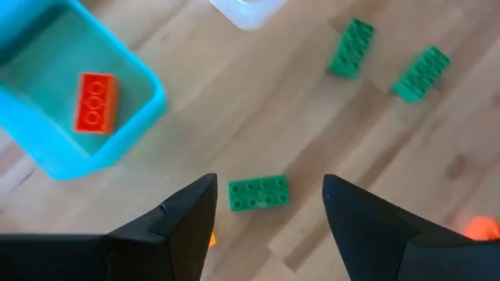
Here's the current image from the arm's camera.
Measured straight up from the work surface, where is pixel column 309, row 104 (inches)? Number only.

0.0

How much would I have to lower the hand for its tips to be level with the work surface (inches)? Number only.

7.1

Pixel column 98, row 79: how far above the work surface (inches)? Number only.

0.8

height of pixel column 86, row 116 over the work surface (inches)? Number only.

0.9

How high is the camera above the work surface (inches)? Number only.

11.5

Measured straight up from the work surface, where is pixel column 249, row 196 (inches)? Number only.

0.9

